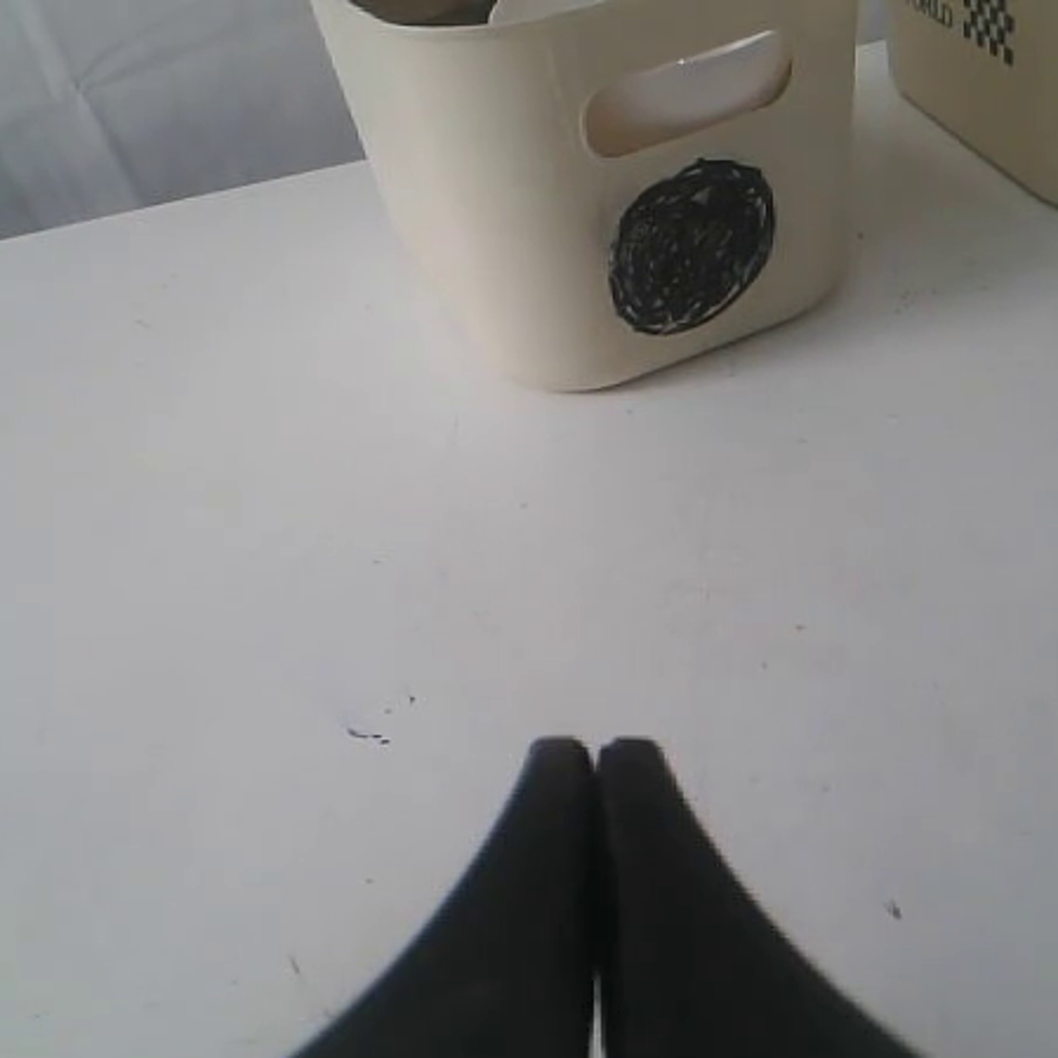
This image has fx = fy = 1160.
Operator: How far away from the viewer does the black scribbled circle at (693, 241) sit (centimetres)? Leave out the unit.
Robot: 41.9
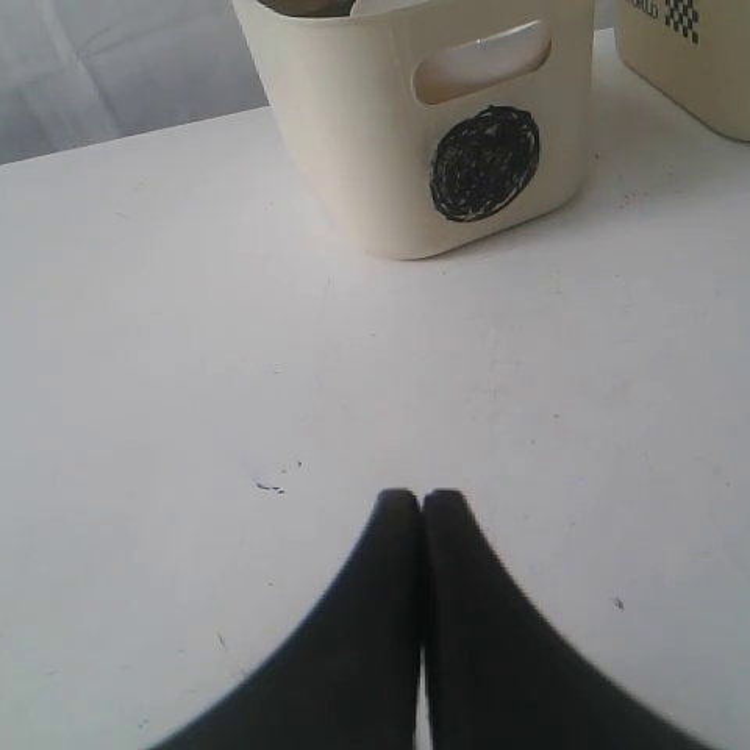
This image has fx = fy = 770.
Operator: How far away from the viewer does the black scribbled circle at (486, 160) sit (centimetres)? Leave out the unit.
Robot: 42.0
